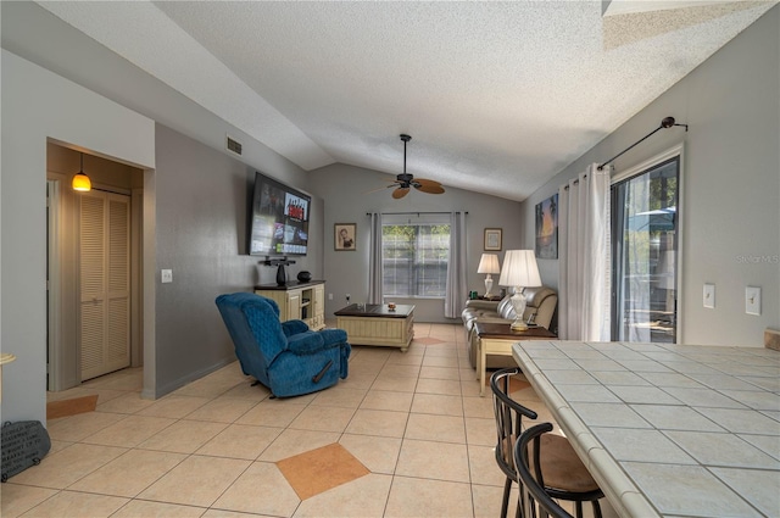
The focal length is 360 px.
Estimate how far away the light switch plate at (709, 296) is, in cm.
197.2
